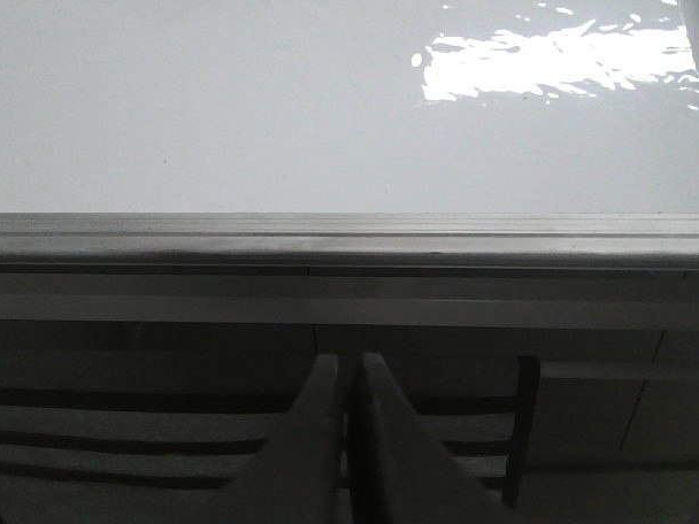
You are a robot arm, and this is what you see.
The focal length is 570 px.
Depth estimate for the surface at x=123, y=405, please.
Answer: approximately 380 millimetres
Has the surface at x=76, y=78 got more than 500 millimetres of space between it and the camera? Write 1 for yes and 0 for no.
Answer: 0
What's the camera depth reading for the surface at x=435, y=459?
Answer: approximately 78 millimetres
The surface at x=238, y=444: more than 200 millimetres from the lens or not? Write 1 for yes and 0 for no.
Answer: 1
